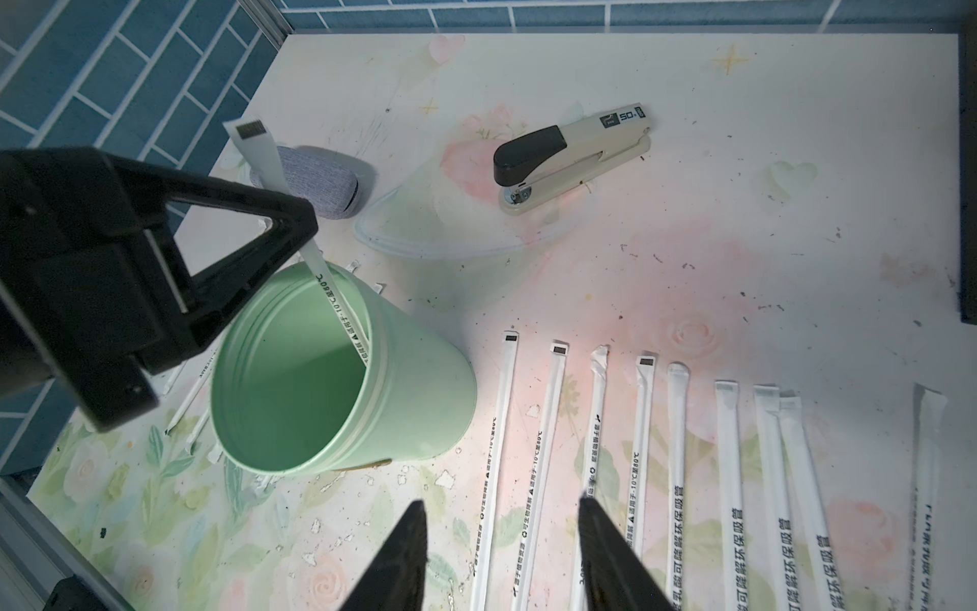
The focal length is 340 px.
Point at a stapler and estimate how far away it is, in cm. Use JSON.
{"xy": [551, 160], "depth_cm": 31.0}
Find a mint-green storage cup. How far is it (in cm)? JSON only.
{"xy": [296, 410], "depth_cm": 23.6}
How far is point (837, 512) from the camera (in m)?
0.226
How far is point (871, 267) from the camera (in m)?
0.262
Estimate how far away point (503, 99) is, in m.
0.410
